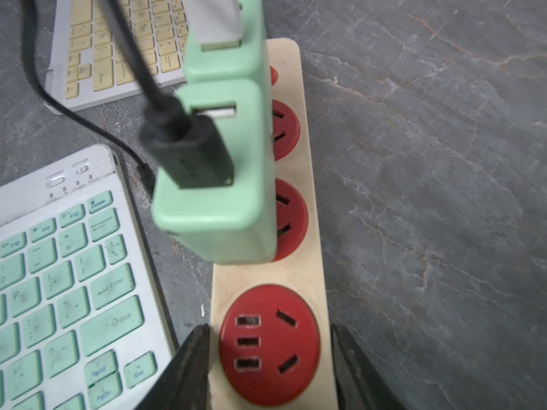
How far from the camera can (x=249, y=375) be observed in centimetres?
8.2

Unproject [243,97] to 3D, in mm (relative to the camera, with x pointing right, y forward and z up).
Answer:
(-8, 63, 27)

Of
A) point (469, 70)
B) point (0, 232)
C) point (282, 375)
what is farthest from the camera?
point (469, 70)

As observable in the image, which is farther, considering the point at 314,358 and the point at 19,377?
the point at 19,377

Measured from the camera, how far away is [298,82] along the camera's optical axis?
13.4 centimetres

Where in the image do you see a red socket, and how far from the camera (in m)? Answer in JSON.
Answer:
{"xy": [270, 344], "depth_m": 0.085}

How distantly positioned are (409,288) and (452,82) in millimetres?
141

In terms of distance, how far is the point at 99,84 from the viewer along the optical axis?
0.571 feet

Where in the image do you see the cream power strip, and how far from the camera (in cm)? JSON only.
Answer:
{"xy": [301, 278], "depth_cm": 9.5}

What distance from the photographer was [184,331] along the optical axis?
0.115 metres

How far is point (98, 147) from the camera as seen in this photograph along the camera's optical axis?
5.96 inches

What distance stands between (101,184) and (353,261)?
153 mm

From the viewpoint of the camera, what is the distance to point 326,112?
0.161 meters

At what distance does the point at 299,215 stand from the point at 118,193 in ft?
0.365

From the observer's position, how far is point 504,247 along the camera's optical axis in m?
0.124

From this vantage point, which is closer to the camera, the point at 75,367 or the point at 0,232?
the point at 75,367

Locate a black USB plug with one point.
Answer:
(191, 154)

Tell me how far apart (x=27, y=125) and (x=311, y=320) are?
22.7 cm

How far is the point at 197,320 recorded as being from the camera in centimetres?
11.7

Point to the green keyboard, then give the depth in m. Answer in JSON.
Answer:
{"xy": [31, 286], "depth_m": 0.122}

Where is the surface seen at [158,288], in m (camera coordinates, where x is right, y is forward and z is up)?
(-0.060, 0.123, -0.041)
